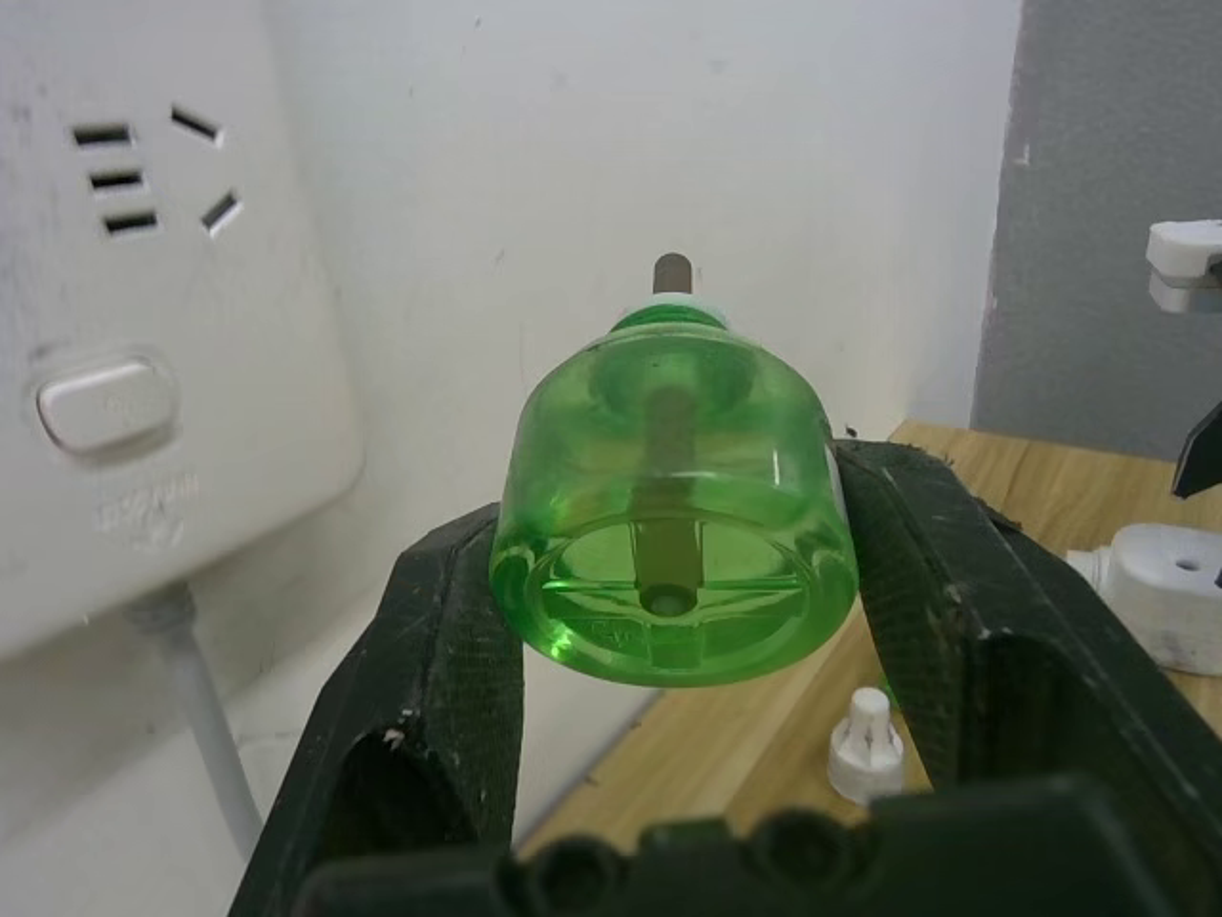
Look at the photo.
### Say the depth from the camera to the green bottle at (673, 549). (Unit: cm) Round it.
8

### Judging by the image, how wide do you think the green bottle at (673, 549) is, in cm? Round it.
5

